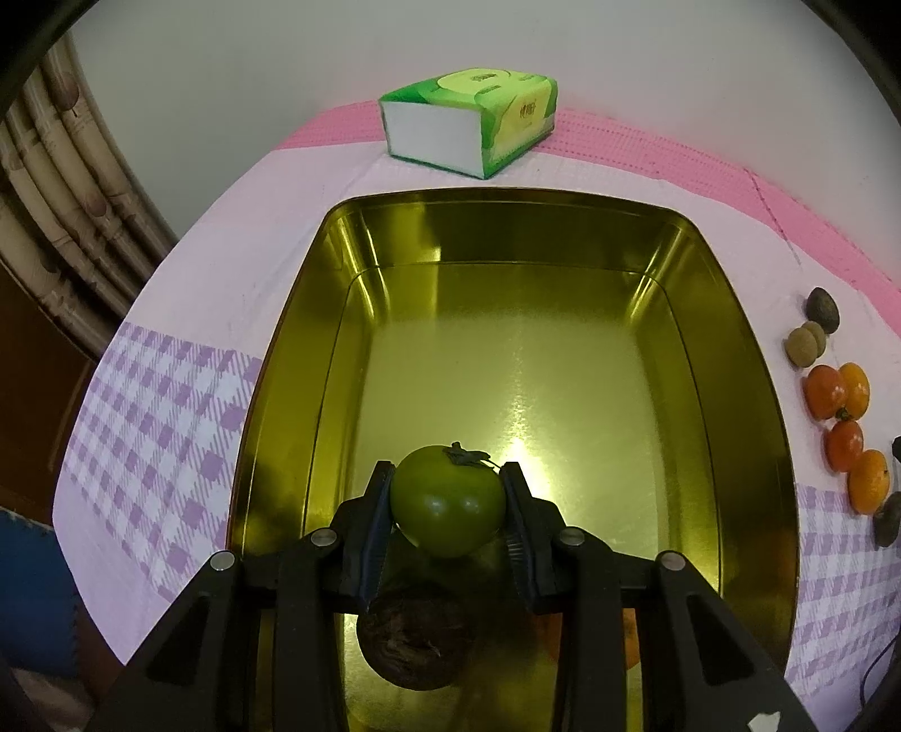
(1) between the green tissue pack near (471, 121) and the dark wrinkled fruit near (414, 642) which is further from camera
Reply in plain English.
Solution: I think the green tissue pack.
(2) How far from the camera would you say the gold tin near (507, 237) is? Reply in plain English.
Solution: Depth: 157 mm.
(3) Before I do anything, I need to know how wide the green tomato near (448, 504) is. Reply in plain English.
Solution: roughly 34 mm
